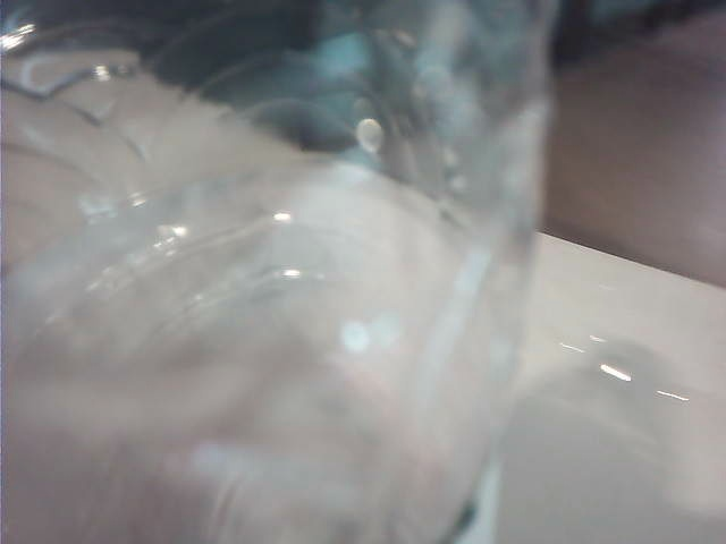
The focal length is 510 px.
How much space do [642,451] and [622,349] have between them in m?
0.061

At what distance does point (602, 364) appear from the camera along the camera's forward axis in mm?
255

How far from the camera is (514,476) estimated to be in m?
0.203

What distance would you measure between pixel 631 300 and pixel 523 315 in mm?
69

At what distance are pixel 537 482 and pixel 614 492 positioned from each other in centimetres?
3.0

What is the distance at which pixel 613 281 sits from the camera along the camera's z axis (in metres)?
0.309

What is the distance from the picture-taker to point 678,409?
23.6 centimetres

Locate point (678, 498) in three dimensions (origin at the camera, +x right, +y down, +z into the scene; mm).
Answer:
(120, 89, 201)

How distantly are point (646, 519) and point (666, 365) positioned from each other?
9.1 centimetres

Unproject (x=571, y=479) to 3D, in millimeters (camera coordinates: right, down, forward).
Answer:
(79, 83, 204)

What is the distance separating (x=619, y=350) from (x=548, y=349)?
1.49 inches

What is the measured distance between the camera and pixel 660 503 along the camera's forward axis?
7.81 inches

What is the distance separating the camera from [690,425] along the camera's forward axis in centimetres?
23.0

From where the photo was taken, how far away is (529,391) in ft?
0.781

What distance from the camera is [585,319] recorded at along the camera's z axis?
11.07 inches

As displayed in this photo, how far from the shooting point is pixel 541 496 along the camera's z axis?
198 mm

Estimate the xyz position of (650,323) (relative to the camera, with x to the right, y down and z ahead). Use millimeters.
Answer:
(153, 29, 282)
